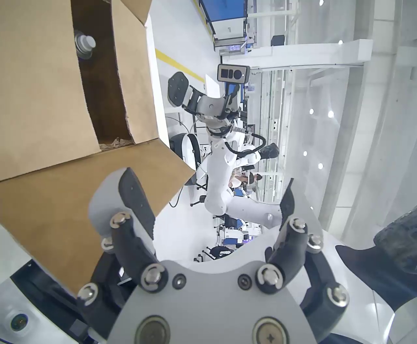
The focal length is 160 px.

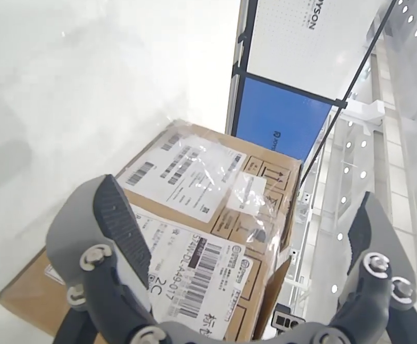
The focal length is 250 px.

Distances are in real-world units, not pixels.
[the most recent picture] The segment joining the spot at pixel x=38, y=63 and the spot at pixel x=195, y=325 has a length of 0.6 feet.
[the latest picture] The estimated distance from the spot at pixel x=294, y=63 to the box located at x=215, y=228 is 7.8 feet.
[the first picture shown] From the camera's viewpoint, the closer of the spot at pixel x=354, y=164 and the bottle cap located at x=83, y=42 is the bottle cap located at x=83, y=42.
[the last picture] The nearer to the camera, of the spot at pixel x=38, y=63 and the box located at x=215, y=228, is the spot at pixel x=38, y=63.
